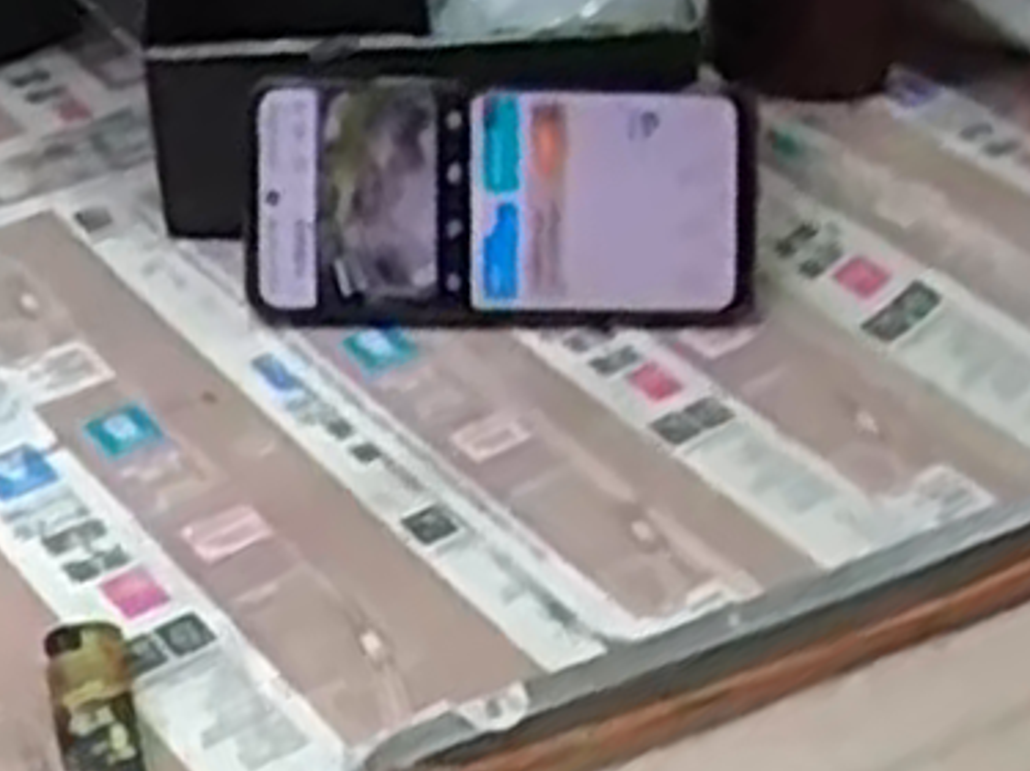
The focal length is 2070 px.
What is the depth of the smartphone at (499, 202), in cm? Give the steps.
Opposite edges: (250, 195), (757, 212)
True span across the line of sight ~ 16.9 cm
Apparent span = sqrt((757 - 250)**2 + (212 - 195)**2) = 507 px
Distance from the camera = focal length * true span / apparent span = 2070 * 16.9 / 507 = 69.0 cm
